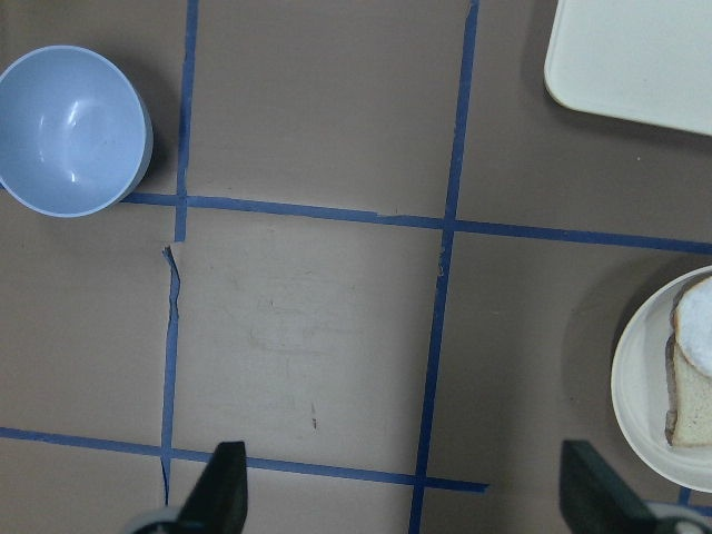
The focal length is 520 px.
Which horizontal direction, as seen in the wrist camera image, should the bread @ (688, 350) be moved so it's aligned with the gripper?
left
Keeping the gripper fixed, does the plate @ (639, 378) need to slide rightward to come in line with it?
no
